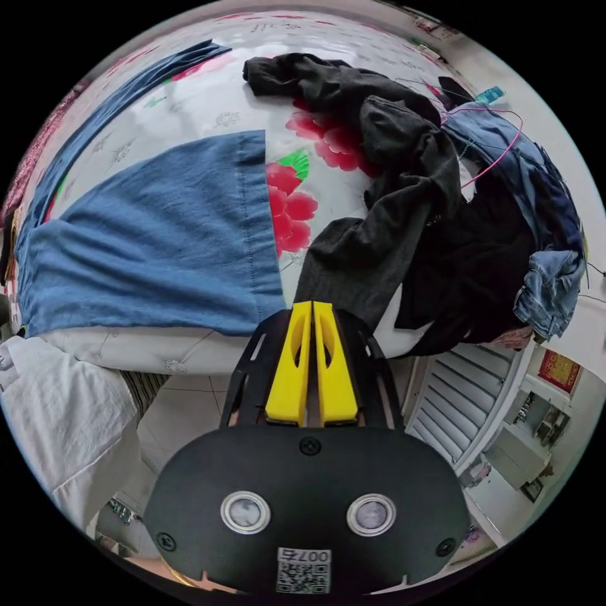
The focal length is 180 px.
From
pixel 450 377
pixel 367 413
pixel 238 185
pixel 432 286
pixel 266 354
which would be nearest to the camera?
pixel 367 413

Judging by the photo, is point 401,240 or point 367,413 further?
point 401,240

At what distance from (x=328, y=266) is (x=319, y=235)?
2.9cm

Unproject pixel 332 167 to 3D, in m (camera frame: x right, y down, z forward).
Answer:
(0.028, -0.141, 0.142)

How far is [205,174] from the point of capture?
0.12 m

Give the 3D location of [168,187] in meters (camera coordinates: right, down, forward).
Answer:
(-0.130, -0.115, 0.114)

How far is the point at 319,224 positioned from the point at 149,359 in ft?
0.75

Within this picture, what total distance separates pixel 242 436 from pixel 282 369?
0.03 m

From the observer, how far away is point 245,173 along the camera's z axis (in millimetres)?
130

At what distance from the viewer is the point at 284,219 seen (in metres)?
0.15

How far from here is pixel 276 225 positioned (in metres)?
0.15

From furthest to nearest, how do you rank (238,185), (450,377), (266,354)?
1. (450,377)
2. (238,185)
3. (266,354)

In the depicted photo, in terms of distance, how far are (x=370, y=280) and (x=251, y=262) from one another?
109 millimetres

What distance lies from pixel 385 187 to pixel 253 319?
0.550ft

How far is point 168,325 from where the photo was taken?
0.456 feet

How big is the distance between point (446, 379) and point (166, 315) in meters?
1.02

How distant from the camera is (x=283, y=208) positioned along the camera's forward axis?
0.474 ft

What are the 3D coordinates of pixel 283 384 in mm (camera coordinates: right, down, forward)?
(-9, 31, 69)

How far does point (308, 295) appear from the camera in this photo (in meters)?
0.16

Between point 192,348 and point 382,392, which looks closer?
point 382,392

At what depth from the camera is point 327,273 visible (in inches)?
6.07

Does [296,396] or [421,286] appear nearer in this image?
[296,396]

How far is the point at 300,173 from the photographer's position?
14.0cm
